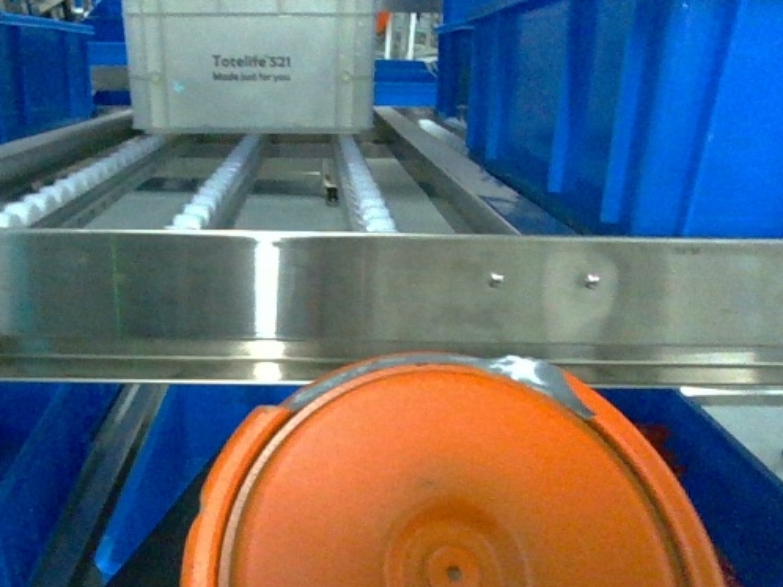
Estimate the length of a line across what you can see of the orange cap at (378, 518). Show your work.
Actual size ~ 5.1 cm
Edge pixels: (197, 518), (697, 518)
Size in pixels = 697 - 197 = 500 px
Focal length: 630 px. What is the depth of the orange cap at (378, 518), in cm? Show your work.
Depth = focal length * actual size / size in pixels = 630 * 5.1 / 500 = 6.4 cm
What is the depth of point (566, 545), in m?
0.065
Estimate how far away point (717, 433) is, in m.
0.881
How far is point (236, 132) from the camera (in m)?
1.011
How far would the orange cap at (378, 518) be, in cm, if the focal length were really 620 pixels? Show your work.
Depth = focal length * actual size / size in pixels = 620 * 5.1 / 500 = 6.3 cm
